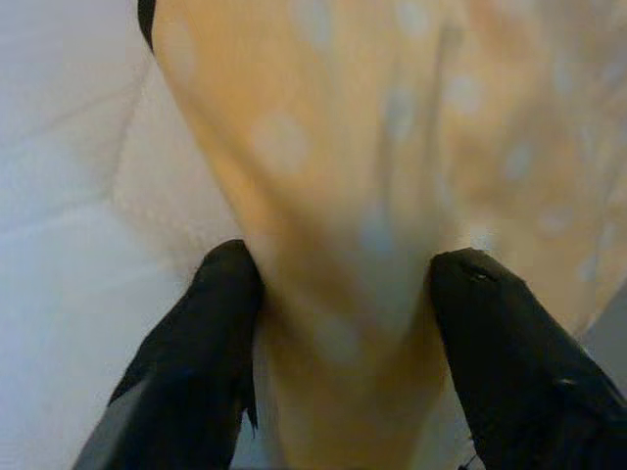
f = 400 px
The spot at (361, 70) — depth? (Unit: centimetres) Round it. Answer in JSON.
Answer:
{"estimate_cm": 8}
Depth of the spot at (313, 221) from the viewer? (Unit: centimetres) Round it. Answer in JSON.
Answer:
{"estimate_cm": 8}
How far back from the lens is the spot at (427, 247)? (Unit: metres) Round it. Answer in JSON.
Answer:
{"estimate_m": 0.09}
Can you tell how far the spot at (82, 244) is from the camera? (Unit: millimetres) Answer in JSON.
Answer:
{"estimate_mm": 93}
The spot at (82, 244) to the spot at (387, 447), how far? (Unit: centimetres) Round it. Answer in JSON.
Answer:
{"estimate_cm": 8}
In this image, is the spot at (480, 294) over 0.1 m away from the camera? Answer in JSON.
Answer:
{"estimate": false}
